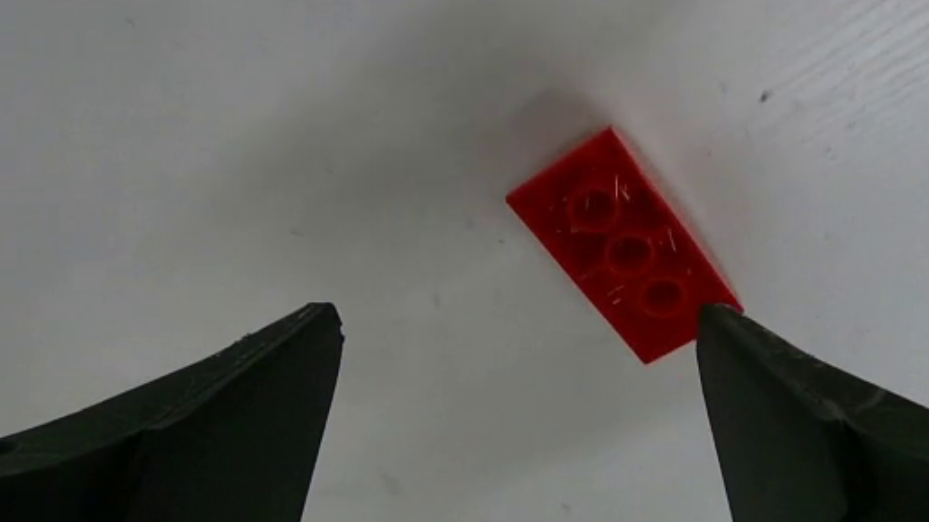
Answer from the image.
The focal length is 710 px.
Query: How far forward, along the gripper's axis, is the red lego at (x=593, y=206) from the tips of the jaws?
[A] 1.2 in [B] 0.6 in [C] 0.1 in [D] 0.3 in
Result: [A] 1.2 in
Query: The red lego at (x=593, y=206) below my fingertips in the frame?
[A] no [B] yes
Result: [A] no
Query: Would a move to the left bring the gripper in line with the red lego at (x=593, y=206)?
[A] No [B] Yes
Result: [A] No
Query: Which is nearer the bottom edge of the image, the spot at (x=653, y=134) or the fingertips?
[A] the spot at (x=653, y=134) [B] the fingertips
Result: [B] the fingertips
